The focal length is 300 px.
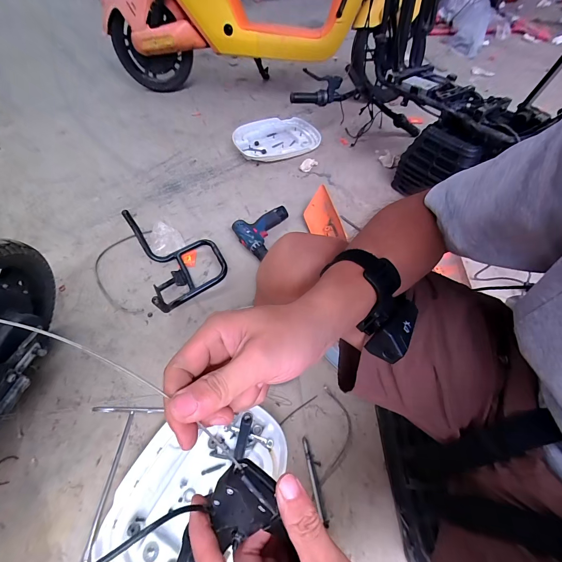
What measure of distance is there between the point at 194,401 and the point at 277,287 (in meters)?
0.188

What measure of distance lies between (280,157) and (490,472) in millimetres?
1155

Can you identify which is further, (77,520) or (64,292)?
(64,292)

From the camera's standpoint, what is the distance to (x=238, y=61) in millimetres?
1672

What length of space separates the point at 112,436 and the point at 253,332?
24.93 inches

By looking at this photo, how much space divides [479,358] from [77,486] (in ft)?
2.437

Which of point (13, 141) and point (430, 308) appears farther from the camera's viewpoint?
point (13, 141)

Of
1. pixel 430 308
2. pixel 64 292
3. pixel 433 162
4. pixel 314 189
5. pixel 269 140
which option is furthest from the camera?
pixel 269 140

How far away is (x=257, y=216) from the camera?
103.6 centimetres

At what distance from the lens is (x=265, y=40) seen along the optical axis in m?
1.315

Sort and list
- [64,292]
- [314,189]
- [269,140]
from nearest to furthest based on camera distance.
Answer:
[64,292] < [314,189] < [269,140]

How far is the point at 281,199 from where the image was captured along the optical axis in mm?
1105

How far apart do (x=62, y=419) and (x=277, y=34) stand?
1593mm

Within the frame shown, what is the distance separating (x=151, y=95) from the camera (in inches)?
58.96

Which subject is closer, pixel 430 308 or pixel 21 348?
pixel 430 308

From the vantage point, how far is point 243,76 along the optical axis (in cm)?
177.7

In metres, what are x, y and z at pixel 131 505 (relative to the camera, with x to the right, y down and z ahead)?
(-0.278, 0.418, 0.551)

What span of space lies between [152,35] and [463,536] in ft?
6.006

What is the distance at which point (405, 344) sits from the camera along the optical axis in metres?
0.262

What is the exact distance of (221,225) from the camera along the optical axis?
3.275 feet

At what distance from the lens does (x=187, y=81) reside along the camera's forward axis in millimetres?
1537

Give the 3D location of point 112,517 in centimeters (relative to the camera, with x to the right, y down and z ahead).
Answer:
(-30.5, 42.9, 53.6)

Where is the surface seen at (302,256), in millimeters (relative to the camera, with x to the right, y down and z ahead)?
(24, -27, 321)
